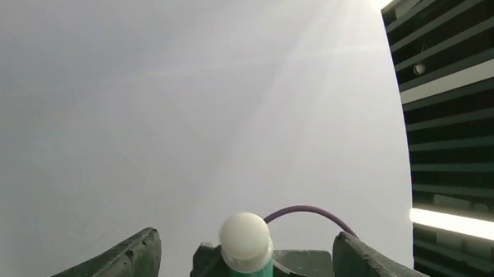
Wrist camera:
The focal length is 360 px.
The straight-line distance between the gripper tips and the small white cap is 2.1 centimeters.
